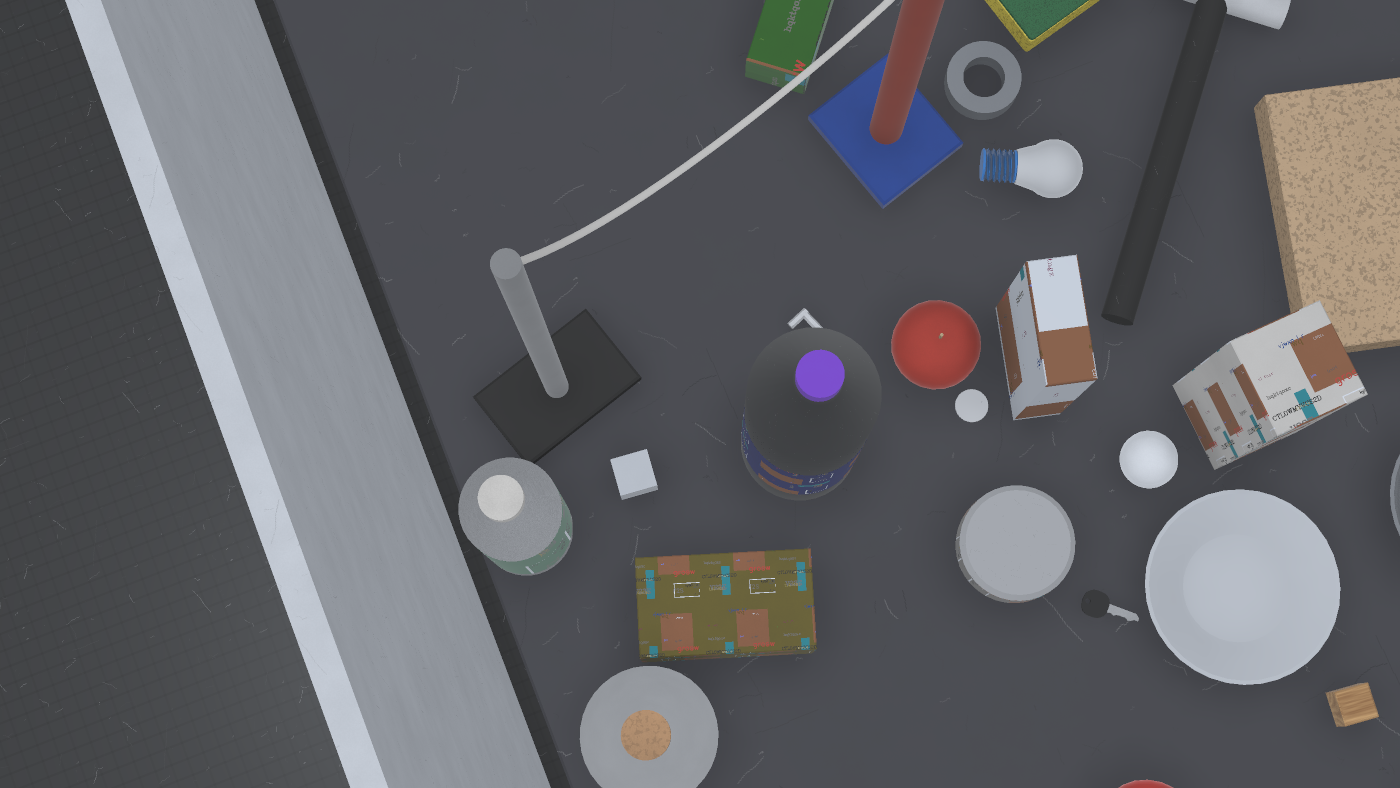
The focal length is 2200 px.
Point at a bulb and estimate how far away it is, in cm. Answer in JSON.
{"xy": [1035, 167], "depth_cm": 165.1}
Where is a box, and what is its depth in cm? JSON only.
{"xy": [725, 605], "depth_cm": 156.2}
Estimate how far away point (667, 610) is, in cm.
156.1
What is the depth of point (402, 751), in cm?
136.1
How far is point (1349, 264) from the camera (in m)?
1.641
